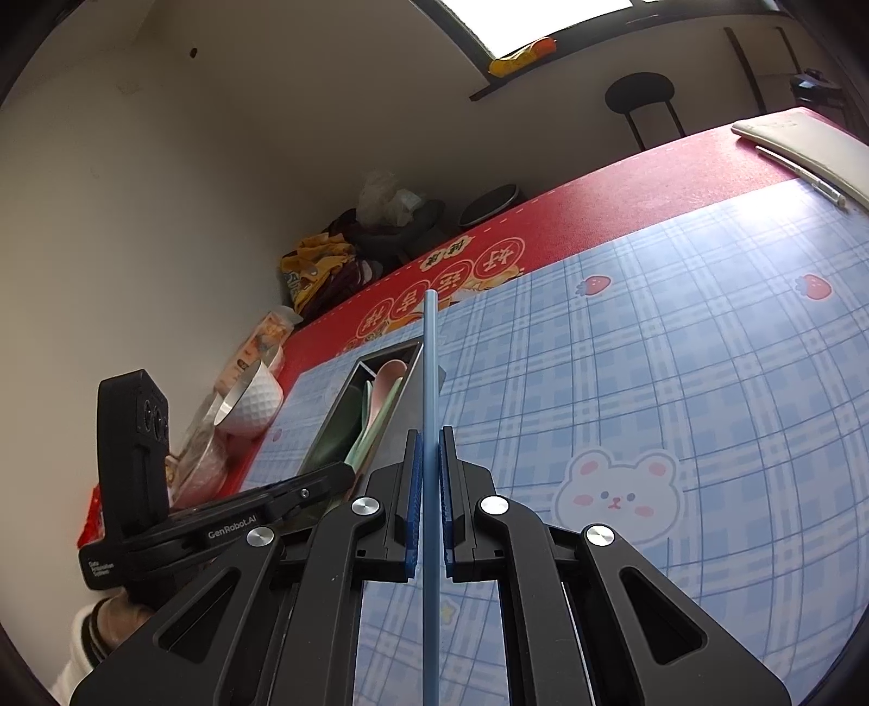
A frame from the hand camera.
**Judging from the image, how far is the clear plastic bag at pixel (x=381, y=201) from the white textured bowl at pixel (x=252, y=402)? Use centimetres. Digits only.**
80.2

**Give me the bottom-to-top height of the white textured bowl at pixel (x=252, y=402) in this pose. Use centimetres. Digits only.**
7.2

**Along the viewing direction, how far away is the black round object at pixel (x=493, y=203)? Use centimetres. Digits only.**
97.9

